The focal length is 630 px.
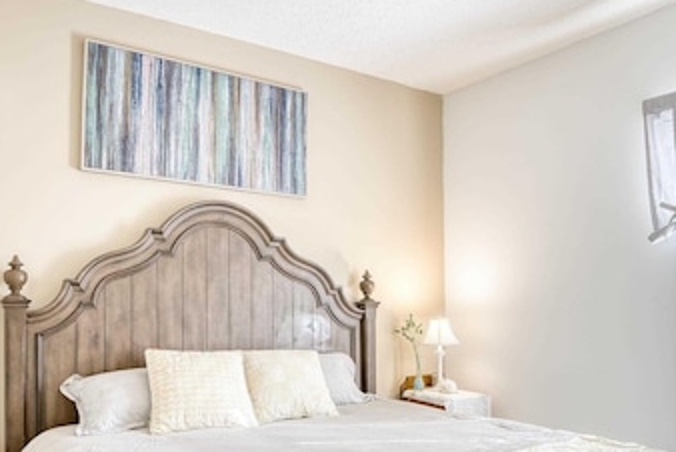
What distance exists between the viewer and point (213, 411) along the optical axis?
108 inches

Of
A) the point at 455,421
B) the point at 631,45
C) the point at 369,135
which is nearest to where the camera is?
the point at 455,421

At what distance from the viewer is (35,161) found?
3117mm

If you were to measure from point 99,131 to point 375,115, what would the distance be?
1.80 m

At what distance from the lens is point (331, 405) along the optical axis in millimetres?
3112

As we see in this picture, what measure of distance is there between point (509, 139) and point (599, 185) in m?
0.76

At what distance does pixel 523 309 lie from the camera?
385 centimetres

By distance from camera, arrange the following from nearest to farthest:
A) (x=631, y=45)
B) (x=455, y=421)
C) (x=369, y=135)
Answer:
(x=455, y=421)
(x=631, y=45)
(x=369, y=135)

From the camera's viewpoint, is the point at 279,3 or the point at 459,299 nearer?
the point at 279,3

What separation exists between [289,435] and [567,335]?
1857 millimetres

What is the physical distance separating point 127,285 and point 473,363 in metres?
2.29

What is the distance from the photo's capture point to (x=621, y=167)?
11.2ft

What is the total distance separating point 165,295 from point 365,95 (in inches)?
74.9

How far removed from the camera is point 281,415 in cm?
294

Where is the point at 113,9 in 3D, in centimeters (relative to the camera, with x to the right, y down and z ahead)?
(-114, -108, 339)

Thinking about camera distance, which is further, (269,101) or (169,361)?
(269,101)

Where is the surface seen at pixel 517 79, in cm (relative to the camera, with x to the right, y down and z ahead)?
(114, -91, 408)

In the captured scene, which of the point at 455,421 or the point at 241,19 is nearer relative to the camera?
the point at 455,421

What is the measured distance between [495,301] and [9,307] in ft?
9.16

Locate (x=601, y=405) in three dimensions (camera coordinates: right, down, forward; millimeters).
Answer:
(1465, 998, 3344)

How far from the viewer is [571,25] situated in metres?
3.51

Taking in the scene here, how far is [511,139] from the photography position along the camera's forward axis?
408 cm

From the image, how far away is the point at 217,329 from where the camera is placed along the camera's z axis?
3396 millimetres
